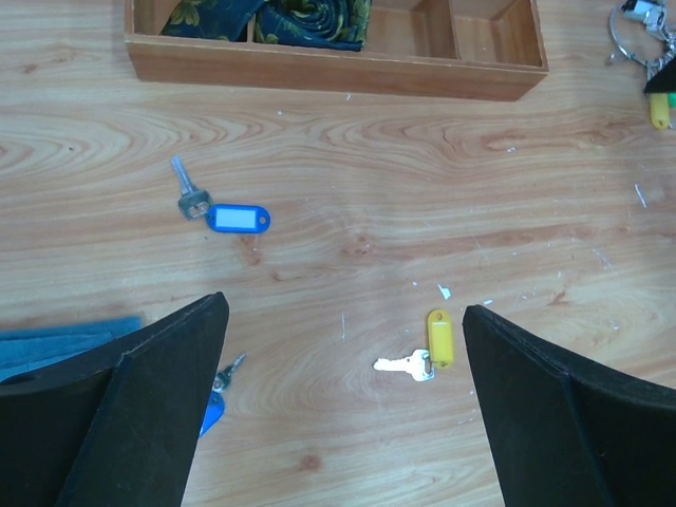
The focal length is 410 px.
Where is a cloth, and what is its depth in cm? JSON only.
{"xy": [311, 23], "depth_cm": 32.7}
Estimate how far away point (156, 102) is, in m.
0.33
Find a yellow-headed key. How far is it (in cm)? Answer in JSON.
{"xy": [439, 332], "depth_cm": 34.4}
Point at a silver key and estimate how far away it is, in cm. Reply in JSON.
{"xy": [195, 203], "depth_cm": 31.7}
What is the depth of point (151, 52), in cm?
29.3
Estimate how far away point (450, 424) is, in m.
0.34
